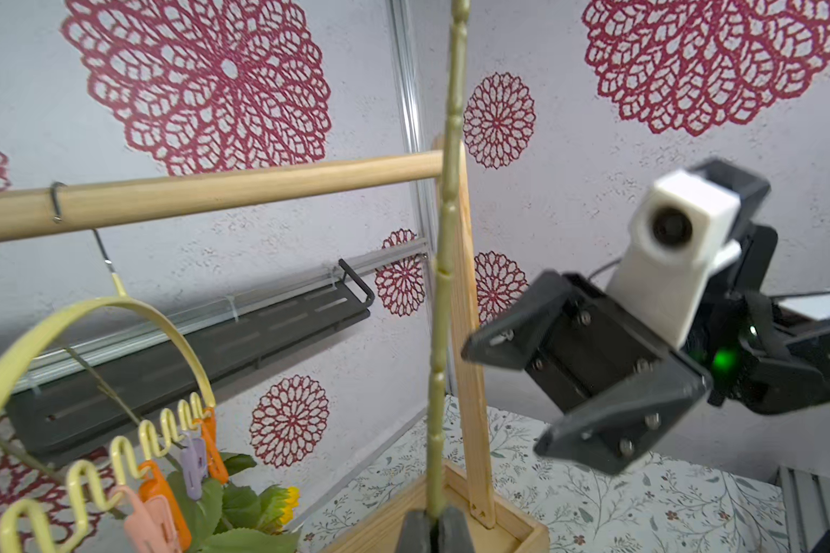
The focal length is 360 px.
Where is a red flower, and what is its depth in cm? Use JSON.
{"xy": [205, 73], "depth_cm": 53.7}
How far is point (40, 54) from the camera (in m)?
0.41
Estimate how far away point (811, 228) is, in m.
0.54
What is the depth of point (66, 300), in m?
0.44
